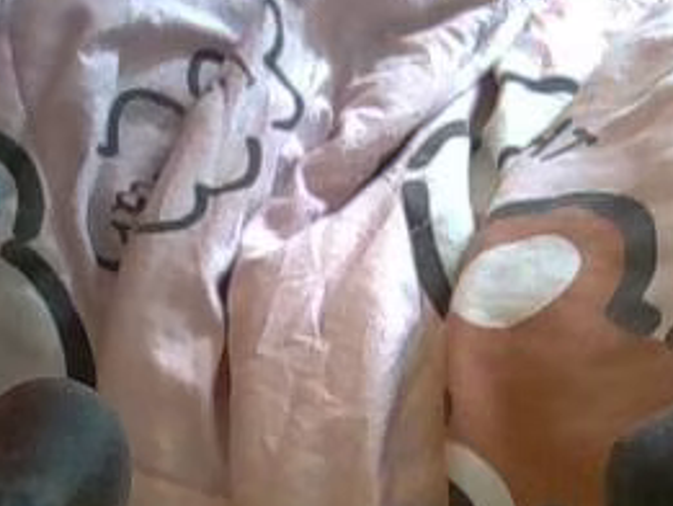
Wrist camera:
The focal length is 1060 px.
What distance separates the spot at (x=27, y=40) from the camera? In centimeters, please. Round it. 41 cm
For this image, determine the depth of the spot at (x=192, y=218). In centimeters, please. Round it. 38 cm
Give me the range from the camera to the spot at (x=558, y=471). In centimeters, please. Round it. 29 cm
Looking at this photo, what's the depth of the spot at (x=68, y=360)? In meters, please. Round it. 0.38 m
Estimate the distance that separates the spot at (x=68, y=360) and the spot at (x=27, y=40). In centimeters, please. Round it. 12 cm
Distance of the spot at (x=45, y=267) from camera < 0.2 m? Nope
